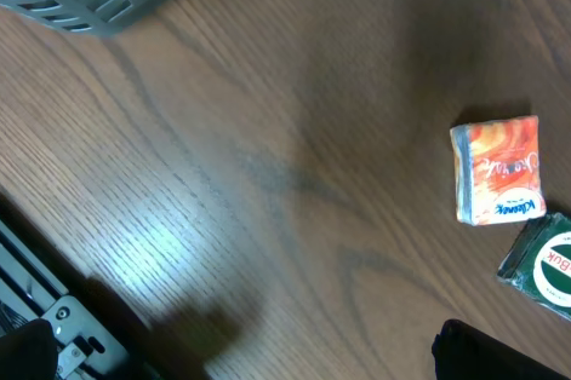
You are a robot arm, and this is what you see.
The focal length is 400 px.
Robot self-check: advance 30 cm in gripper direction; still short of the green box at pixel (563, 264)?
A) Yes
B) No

B

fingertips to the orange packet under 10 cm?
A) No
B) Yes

A

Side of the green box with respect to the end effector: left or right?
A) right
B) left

A

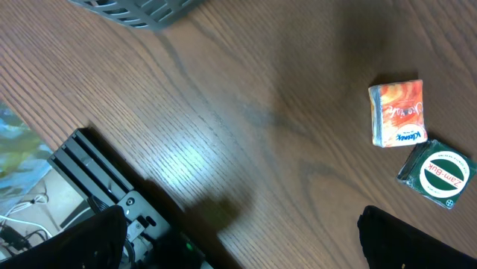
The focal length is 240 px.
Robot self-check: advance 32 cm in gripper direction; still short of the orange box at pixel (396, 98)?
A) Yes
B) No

B

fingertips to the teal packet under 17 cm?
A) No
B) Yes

A

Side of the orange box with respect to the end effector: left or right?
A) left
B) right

B

